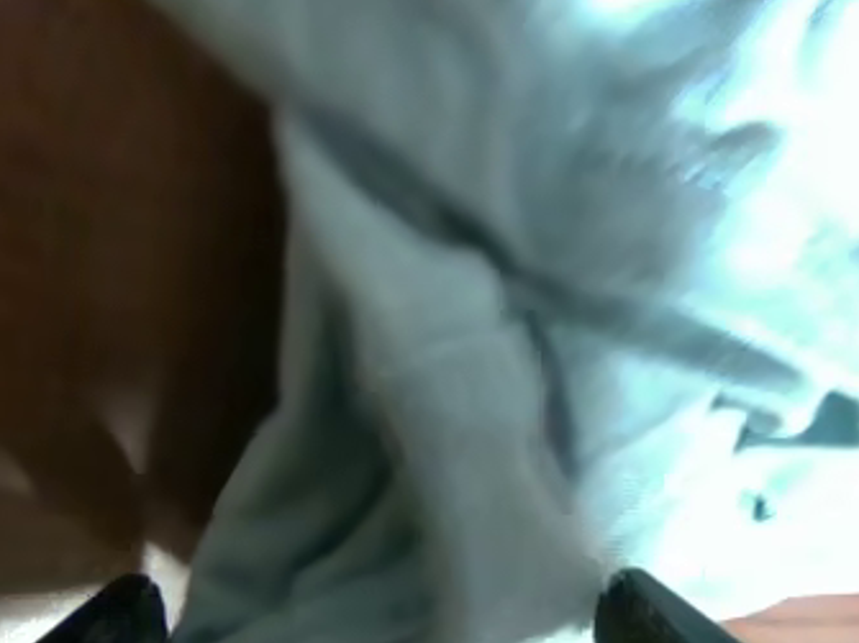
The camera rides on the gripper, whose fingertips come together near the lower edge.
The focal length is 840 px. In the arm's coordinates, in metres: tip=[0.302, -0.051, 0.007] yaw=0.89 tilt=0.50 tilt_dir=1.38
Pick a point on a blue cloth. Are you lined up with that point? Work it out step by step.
Blue cloth: pixel (403, 552)
Where the gripper would land: (341, 574)
Gap right in the image ≈ 0.007 m
Gap up in the image ≈ 0.003 m
Image right, in the arm's axes = (cos(yaw), sin(yaw)) = (cos(0.89), sin(0.89)) = (0.629, 0.777)
Image up, in the arm's axes = (-sin(yaw), cos(yaw)) = (-0.777, 0.629)
Move = gap right × image right + gap up × image up = 0.007 × (0.629, 0.777) + 0.003 × (-0.777, 0.629) = (0.002, 0.007) m
New position = tip + move = (0.302, -0.051) + (0.002, 0.007) = (0.304, -0.044) m
Distance to move = √(0.002² + 0.007²) = 0.007 m
Lined up (within 0.02 m)? 0.007 < 0.02, so yes
